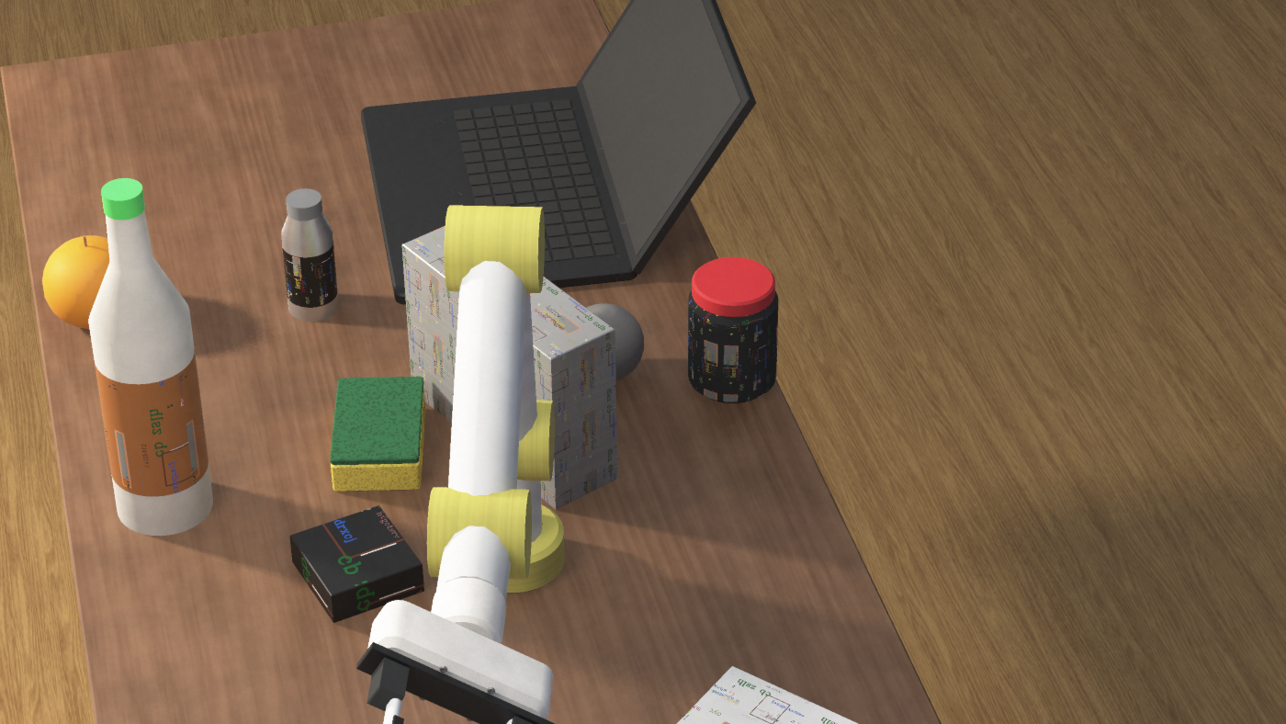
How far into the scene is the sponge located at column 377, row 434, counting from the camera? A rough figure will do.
Roughly 2.3 metres.
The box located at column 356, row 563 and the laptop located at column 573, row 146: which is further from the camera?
That would be the laptop.
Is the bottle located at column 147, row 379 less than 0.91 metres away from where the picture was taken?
nope
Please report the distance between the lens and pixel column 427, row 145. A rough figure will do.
Maybe 2.7 metres.
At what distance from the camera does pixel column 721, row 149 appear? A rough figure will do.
It's 2.5 metres away.
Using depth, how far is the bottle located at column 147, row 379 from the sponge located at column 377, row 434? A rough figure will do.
roughly 0.2 metres
